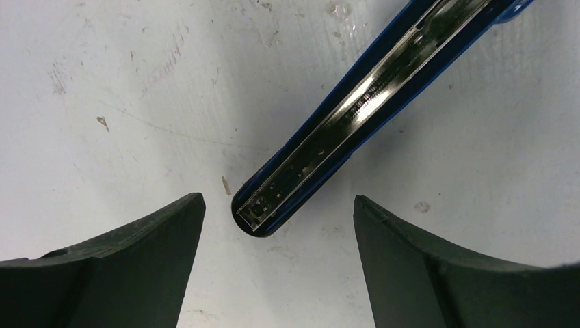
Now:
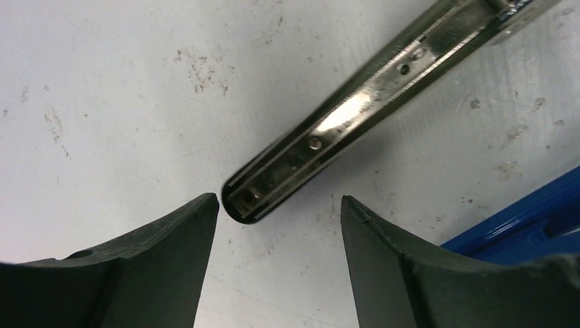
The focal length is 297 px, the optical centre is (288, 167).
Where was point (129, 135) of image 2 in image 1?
out of view
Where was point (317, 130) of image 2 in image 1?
moved
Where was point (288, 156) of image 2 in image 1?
moved
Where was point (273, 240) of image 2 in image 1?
[177, 39]
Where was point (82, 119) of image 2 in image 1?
out of view
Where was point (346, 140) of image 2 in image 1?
moved
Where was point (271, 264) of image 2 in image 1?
[179, 76]
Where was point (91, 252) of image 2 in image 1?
on the gripper
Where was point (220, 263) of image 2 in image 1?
[126, 89]
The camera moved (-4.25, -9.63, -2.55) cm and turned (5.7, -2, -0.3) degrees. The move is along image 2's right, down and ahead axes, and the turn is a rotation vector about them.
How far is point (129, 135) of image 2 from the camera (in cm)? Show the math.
Match in image 1: out of view, so can't triangulate
Depth ≈ 20.0 cm
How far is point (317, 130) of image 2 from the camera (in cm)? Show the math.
Match in image 1: it moved, so can't triangulate
Depth ≈ 13.4 cm
